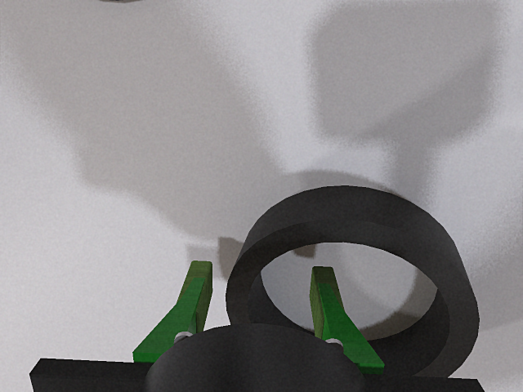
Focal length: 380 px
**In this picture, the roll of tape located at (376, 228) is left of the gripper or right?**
Right

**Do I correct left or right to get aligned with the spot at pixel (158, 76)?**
Left

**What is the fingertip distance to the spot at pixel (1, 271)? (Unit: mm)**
168 millimeters

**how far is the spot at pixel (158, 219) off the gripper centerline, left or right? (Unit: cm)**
Left 4.8 centimeters

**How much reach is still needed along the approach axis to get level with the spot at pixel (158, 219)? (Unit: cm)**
3.1 centimeters

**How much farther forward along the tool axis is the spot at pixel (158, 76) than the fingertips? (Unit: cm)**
2.1 centimeters

